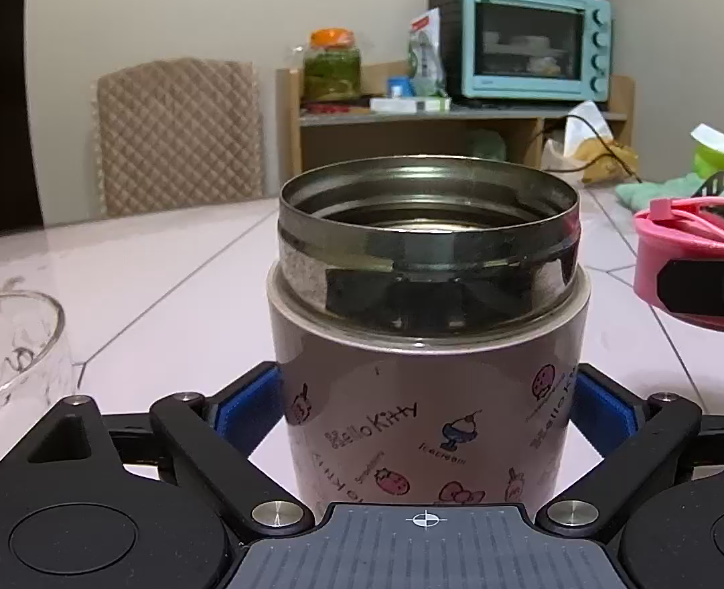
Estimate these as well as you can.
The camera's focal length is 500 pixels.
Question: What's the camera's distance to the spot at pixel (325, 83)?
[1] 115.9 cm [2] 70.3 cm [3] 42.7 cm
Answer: 1

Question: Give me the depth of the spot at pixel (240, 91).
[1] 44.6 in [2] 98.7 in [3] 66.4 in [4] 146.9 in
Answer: 1

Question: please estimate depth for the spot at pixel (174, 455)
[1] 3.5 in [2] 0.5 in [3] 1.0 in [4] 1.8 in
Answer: 1

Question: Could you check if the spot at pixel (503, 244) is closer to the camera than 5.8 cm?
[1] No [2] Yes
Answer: 1

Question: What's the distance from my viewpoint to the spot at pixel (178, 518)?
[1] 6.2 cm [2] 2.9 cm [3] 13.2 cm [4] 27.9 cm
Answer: 1

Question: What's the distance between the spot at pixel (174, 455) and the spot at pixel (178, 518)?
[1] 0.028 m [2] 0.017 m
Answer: 1

